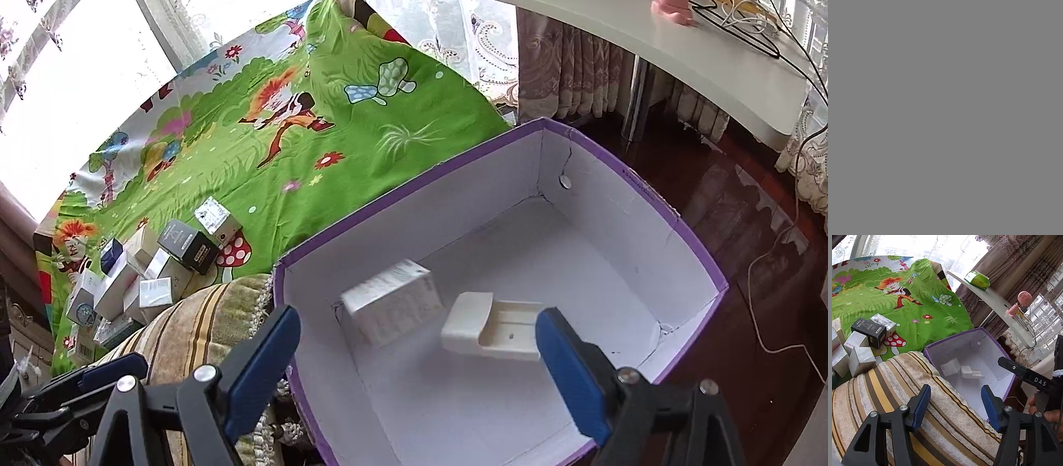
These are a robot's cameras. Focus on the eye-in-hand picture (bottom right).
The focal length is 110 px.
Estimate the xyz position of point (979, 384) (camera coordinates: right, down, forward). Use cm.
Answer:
(12.7, 13.4, 40.8)

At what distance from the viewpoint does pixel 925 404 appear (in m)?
0.095

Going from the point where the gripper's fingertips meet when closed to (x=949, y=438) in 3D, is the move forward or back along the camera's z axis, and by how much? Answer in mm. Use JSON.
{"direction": "back", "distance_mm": 36}

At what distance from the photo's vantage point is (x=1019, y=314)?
762 mm

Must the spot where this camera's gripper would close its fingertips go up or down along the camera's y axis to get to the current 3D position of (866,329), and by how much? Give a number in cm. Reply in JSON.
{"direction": "up", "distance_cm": 9.0}

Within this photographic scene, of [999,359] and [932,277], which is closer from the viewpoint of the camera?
[999,359]

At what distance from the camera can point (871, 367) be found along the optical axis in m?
0.157

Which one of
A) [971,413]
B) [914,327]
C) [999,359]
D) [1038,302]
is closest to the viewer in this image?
[971,413]

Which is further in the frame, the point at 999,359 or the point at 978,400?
the point at 978,400

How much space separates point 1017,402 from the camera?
104.6 centimetres

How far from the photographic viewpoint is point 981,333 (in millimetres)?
464

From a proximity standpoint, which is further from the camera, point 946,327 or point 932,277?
point 932,277

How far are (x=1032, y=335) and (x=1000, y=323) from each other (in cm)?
80.4

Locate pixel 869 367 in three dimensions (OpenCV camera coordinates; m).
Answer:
(-0.136, 0.027, 0.154)

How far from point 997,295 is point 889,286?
0.825m

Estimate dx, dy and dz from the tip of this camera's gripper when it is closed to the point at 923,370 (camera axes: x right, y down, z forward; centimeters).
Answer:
(-4.7, -1.3, 4.1)

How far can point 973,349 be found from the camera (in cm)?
51.6

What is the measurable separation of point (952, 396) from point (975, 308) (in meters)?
1.251

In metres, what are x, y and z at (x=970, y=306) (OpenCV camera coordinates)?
(0.256, -0.497, 1.153)

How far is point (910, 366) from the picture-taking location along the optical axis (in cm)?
16.1

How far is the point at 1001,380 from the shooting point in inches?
17.60

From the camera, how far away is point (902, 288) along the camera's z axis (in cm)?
40.3

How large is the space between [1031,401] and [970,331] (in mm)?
309

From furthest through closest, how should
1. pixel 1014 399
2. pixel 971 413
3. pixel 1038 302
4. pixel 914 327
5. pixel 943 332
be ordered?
pixel 1038 302 → pixel 1014 399 → pixel 943 332 → pixel 914 327 → pixel 971 413

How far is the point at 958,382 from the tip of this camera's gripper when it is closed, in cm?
25.4

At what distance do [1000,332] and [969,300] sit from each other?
0.699 metres

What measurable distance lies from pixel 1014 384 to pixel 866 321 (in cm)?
158.5
